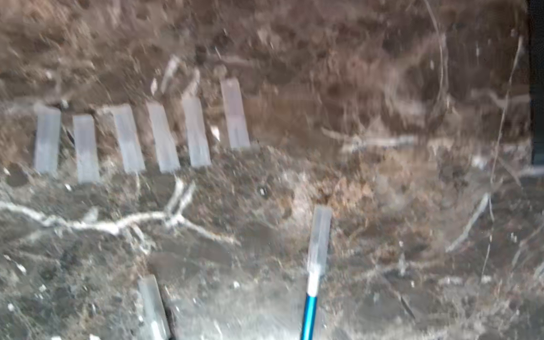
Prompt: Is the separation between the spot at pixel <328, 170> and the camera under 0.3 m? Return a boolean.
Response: True

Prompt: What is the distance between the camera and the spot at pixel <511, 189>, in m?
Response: Roughly 0.196 m.

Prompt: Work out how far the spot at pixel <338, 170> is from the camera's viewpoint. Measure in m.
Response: Roughly 0.208 m.

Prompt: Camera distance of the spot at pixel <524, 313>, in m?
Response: Roughly 0.195 m.

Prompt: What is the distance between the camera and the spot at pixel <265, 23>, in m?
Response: Roughly 0.213 m.

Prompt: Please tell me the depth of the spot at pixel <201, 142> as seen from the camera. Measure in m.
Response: Roughly 0.209 m.

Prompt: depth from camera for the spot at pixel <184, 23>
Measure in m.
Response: Roughly 0.220 m.

